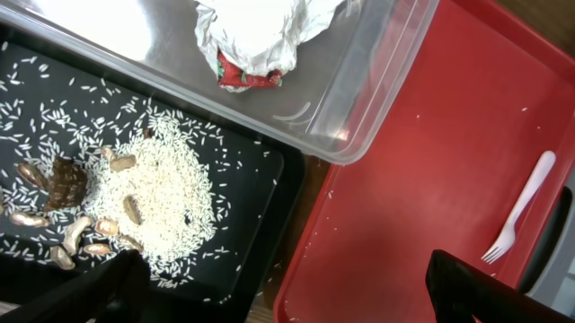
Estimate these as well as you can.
Prompt: How much more remote from the camera is the white fork at <521, 206> than the black tray at <262, 208>, in cm?
Response: 7.4 cm

Prompt: Compare the depth of the flat red tray at <404, 225> and pixel <150, 177>; which is closer to the camera?
Response: pixel <150, 177>

Prompt: is pixel <77, 123> closer than 10 cm to the camera
Reply YES or NO.
Response: NO

Prompt: If you measured from the camera, would pixel <169, 109> or pixel <425, 265> be closer?
Response: pixel <169, 109>

Prompt: Compute the depth of pixel <284, 247> in camera coordinates. Report lengths in cm.
Response: 29.7 cm

Prompt: What's the range from the camera to pixel <433, 108>, in cm?
Response: 31.5 cm

